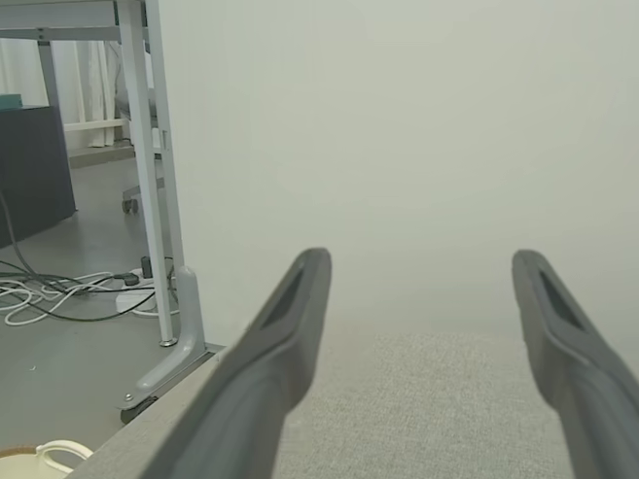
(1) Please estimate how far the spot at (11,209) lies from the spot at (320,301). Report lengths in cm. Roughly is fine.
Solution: roughly 208 cm
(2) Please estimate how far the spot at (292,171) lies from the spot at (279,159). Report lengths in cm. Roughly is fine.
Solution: roughly 3 cm
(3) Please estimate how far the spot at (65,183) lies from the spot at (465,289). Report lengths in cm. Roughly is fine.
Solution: roughly 184 cm
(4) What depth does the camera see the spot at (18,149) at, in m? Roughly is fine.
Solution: roughly 1.89 m
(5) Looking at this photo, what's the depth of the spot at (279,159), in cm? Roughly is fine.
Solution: roughly 85 cm
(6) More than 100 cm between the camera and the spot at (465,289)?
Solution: no
